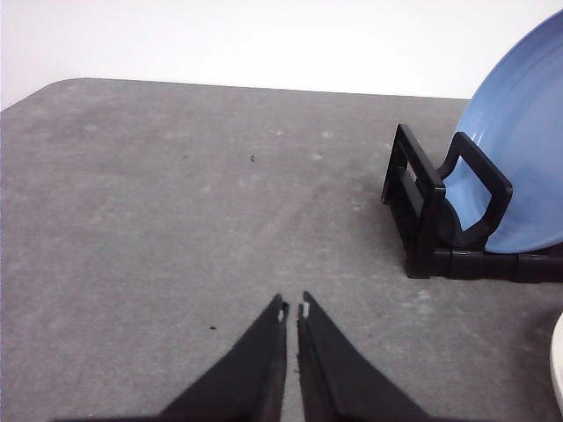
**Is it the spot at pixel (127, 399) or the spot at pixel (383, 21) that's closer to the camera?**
The spot at pixel (127, 399).

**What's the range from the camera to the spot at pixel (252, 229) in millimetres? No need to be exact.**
350 millimetres.

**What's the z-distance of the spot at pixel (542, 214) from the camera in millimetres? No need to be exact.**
299 millimetres.

